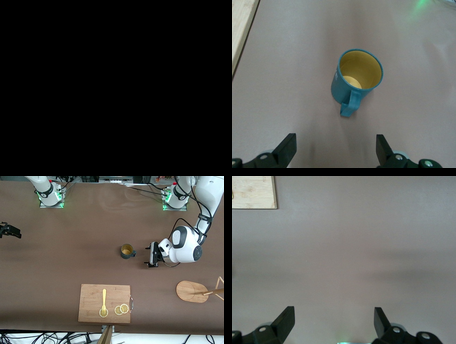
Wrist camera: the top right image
(1) Is the gap between the camera and the cup at 356,78 smaller than 70 centimeters? Return a boolean.
Solution: True
(2) Please tell me the depth of the point at 427,113 as seen from the camera. (Unit: centimeters)
Solution: ~34.1 centimeters
(3) depth of the point at 382,141
(Unit: centimeters)
Solution: ~13.1 centimeters
(4) What's the range from the camera to the point at 419,64 (centimeters)?
Solution: ~41.5 centimeters
(5) What's the camera's distance to the point at 356,47 (centimeters)?
Solution: ~37.9 centimeters
